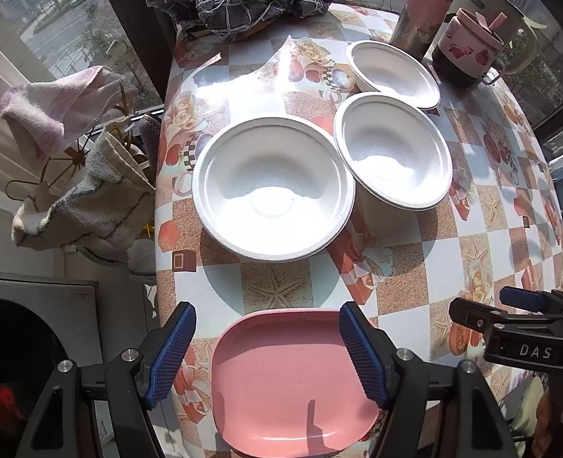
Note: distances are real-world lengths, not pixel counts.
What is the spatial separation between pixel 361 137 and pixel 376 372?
240mm

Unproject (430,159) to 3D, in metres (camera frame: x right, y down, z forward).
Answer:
(0.162, -0.076, 0.221)

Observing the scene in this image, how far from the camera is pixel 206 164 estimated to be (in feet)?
0.63

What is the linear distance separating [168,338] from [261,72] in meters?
0.31

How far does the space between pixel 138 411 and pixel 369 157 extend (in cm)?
27.2

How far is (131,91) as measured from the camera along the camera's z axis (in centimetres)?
33.3

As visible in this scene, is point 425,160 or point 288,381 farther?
point 425,160

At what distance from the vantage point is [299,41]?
28.9 cm

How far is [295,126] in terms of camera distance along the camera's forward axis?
8.07 inches

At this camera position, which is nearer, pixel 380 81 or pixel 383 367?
pixel 383 367

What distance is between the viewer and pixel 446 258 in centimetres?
22.5

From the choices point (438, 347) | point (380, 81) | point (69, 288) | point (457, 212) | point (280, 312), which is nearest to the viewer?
point (280, 312)

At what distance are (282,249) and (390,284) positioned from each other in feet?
0.38

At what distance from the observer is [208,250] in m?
0.21

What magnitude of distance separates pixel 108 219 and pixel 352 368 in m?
0.37

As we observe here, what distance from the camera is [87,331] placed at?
1.833 ft

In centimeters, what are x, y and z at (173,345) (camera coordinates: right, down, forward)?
(-4.1, 4.5, 8.0)

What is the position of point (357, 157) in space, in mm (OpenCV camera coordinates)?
(81, -76, 243)

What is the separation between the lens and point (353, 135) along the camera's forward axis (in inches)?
9.41

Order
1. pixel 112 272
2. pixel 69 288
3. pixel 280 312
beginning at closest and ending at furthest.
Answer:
pixel 280 312
pixel 69 288
pixel 112 272

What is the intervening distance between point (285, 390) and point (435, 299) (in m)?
0.18

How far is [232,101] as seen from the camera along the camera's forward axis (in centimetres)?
25.5

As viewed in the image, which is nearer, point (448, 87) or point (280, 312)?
point (280, 312)
